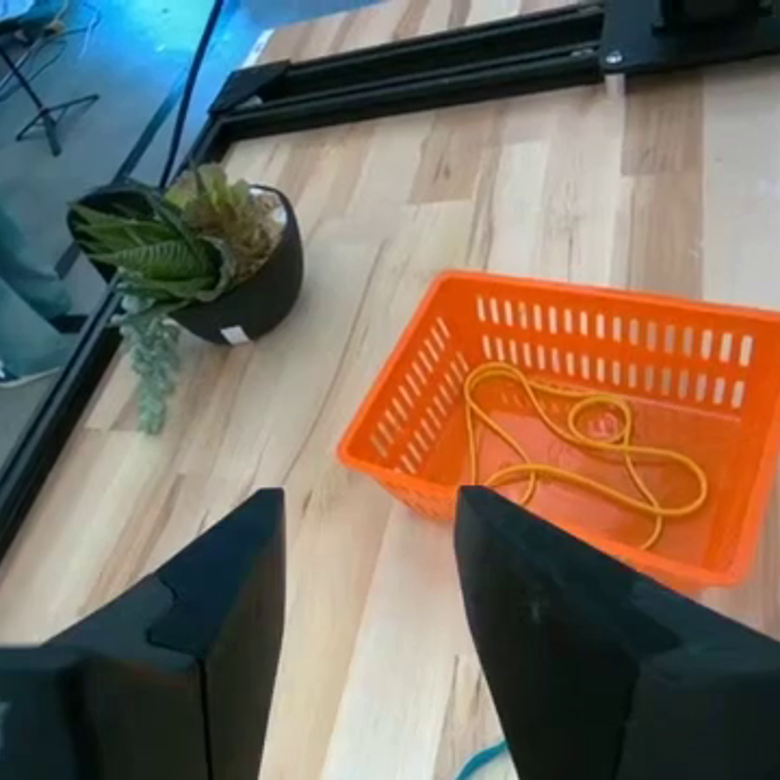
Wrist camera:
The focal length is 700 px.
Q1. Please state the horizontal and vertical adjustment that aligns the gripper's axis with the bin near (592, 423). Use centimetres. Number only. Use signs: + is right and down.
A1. 11.8, 6.6

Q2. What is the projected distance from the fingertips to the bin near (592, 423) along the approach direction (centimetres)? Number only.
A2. 20.3

